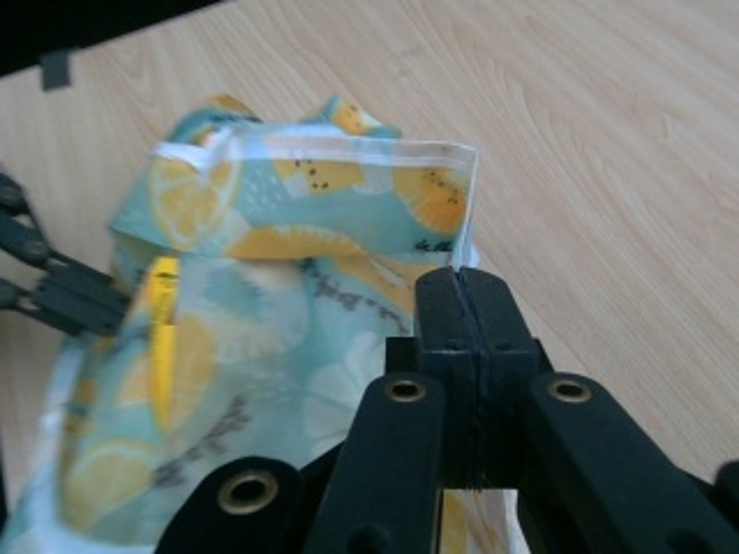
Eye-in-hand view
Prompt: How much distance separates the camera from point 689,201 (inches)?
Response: I'd say 11.0 inches.

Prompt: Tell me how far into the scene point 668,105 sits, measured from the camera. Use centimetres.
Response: It's 32.3 centimetres away.

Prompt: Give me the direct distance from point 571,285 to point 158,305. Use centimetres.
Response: I'd say 20.3 centimetres.

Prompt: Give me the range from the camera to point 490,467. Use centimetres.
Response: Maybe 8.1 centimetres.

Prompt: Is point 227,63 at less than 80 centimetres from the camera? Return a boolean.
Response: true

